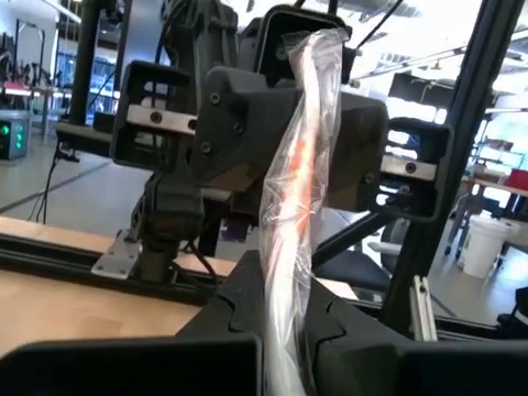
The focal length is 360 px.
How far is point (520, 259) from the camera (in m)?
3.671
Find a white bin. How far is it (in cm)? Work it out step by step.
Position in the image: (490, 231)
Edges: (480, 277), (495, 219)
Size in pixels = sqrt((495 - 480)^2 + (277 - 219)^2) = 60 px
Physical size ≈ 60.7 cm
Distance = focal length * physical size / size in pixels = 360 * 60.7 / 60 = 364.2 cm
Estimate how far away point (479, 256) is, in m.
3.569
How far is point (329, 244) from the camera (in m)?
0.485
